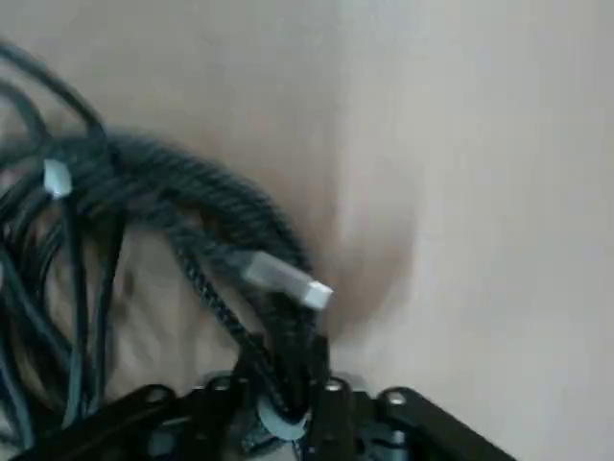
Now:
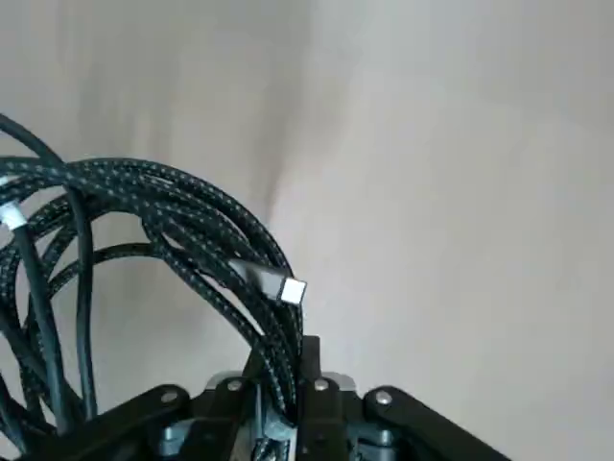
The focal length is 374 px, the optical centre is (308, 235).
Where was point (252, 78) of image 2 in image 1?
out of view
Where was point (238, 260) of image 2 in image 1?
moved
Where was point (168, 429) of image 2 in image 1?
on the gripper
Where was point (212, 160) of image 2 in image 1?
[362, 163]
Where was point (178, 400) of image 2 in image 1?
on the gripper
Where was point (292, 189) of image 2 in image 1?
[526, 198]
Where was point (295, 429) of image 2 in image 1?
moved
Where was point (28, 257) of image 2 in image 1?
on the gripper
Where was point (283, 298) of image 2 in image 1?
moved
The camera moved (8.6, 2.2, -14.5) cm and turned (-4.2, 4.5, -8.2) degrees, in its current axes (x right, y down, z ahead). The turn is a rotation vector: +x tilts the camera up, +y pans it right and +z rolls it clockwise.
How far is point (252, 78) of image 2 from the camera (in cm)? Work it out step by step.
Same point in image 1: out of view, so can't triangulate
Depth by eye ≈ 26.4 cm
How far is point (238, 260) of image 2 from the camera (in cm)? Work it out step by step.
Same point in image 1: it moved, so can't triangulate
Depth by eye ≈ 11.2 cm
